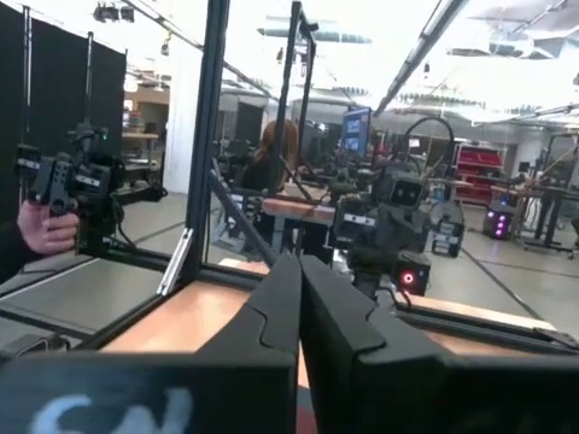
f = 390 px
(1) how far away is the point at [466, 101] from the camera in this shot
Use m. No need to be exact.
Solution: 4.54
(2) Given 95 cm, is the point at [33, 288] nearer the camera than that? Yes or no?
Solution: no
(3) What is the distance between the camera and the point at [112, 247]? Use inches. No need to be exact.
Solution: 35
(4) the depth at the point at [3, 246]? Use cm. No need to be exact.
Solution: 62
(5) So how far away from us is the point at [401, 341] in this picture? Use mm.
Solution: 64
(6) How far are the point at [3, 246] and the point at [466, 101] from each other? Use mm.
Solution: 4797
